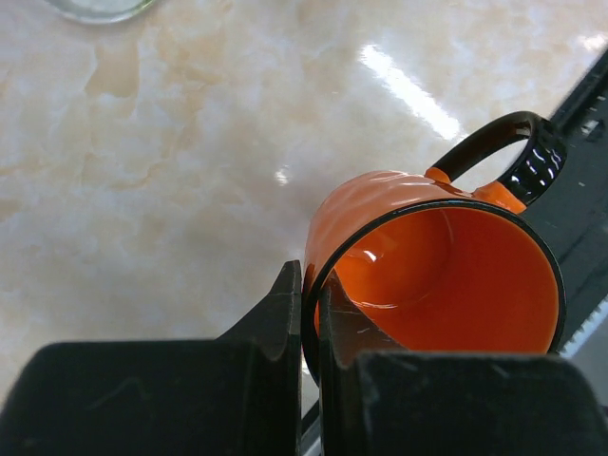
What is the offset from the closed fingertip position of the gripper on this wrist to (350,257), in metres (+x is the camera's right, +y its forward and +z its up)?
(0.018, 0.026, 0.005)

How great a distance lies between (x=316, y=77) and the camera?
0.789 ft

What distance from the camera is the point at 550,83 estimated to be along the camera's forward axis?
263mm

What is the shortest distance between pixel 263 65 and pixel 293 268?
6.03 inches

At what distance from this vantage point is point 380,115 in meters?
0.250

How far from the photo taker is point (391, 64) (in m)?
0.245

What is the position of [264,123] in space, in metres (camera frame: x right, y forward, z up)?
(-0.029, 0.241, 0.068)

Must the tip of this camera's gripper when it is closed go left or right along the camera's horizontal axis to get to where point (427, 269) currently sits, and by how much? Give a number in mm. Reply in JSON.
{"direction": "right", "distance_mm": 55}

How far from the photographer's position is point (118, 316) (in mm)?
248

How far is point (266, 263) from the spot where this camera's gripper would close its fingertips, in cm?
11.1

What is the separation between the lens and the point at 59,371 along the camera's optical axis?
3.2 centimetres

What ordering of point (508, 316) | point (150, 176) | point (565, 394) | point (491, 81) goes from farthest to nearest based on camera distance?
point (491, 81)
point (150, 176)
point (508, 316)
point (565, 394)

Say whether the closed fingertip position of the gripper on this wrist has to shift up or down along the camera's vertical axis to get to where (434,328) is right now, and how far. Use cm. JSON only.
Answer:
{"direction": "down", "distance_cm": 2.4}

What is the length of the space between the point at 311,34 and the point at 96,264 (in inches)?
8.00

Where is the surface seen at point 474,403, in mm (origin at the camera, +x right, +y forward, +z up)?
(14, 30, -14)

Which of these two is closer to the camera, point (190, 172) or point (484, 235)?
point (484, 235)

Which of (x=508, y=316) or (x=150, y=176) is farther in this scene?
(x=150, y=176)

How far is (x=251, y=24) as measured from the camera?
9.03 inches

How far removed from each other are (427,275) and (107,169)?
0.656 feet

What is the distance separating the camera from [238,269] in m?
0.254

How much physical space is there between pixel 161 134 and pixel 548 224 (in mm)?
284

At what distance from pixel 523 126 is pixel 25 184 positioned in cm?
26.8

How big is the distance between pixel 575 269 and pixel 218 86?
29.3 centimetres

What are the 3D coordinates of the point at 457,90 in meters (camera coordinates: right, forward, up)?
(0.103, 0.255, 0.095)

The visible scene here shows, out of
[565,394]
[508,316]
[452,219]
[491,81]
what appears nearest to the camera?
[565,394]

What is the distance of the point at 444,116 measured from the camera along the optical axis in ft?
0.841

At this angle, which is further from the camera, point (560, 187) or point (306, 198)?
point (560, 187)
